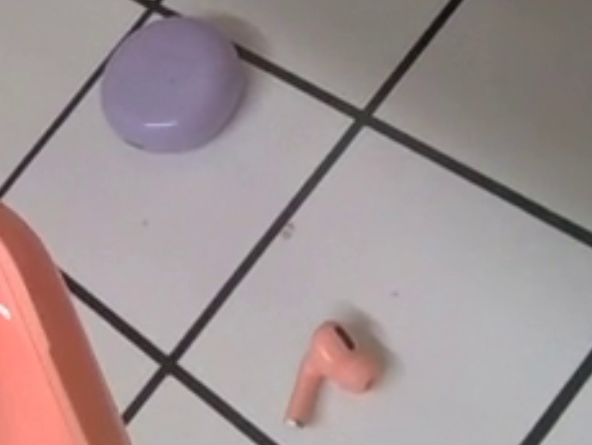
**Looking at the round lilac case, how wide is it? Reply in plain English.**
It measures about 5.0 centimetres.

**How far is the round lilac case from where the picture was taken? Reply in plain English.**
Maybe 34.0 centimetres.

